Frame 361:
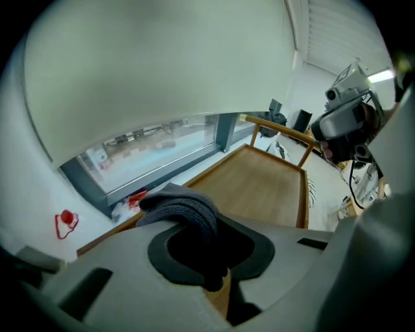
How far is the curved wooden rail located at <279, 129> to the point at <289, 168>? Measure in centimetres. 16.3 centimeters.
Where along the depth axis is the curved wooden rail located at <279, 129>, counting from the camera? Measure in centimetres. 32.2 centimeters.
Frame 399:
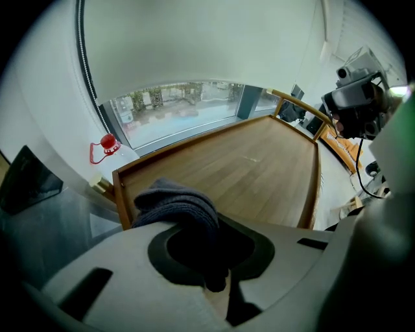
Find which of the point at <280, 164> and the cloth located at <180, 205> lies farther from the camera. The point at <280, 164>.
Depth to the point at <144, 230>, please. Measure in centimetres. 6.0 centimeters.
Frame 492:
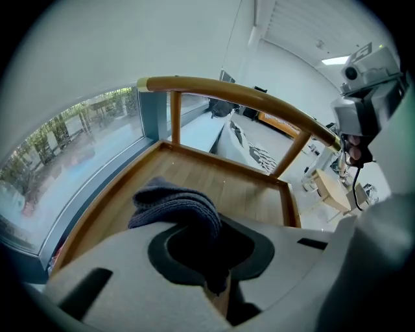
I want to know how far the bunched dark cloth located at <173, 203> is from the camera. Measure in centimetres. 8.3 centimeters.
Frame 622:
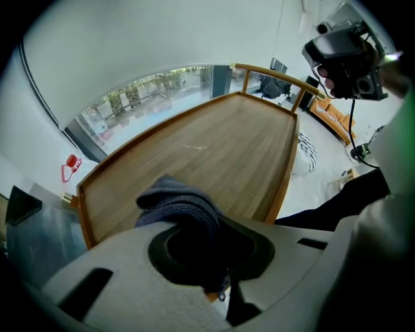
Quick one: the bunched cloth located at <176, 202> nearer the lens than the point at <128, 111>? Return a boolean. True
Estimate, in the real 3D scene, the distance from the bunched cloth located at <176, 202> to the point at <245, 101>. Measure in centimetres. 43.3 centimeters.
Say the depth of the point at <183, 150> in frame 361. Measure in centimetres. 70.4 centimeters.
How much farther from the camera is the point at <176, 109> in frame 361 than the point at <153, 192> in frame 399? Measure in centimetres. 22.0 centimeters.
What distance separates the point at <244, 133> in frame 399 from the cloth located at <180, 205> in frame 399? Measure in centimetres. 28.6 centimeters.
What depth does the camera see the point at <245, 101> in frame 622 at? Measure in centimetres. 34.7 centimeters.
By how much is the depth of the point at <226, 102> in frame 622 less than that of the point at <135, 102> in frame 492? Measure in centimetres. 6.6 centimeters.
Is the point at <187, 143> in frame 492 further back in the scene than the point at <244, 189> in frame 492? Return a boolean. True
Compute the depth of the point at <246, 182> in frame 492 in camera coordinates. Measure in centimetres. 17.2 centimeters.
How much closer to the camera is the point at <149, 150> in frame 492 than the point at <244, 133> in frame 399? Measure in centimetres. 11.6 centimeters.
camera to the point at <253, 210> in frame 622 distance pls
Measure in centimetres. 12.7 centimeters.
